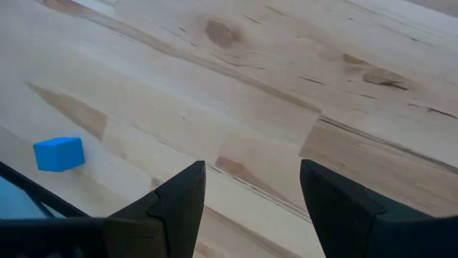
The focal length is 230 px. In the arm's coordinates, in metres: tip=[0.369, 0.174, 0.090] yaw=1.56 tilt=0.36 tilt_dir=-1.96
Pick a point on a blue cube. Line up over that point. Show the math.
Blue cube: at (59, 156)
Where the gripper would land: (282, 127)
Offset right in the image ≈ -0.222 m
Offset up in the image ≈ -0.038 m
Image right, in the arm's axes = (cos(yaw), sin(yaw)) = (cos(1.56), sin(1.56)) = (0.011, 1.000)
Image up, in the arm's axes = (-sin(yaw), cos(yaw)) = (-1.000, 0.011)
Move = offset right * image right + offset up * image up = -0.222 * (0.011, 1.000) + (-0.038) * (-1.000, 0.011) = (0.036, -0.222) m
Target = tip + move = (0.369, 0.174) + (0.036, -0.222) = (0.405, -0.048) m
Distance to move = sqrt(0.036^2 + (-0.222)^2) = 0.225 m
Lined up before the move (within 0.02 m)? 0.225 >= 0.02, so no
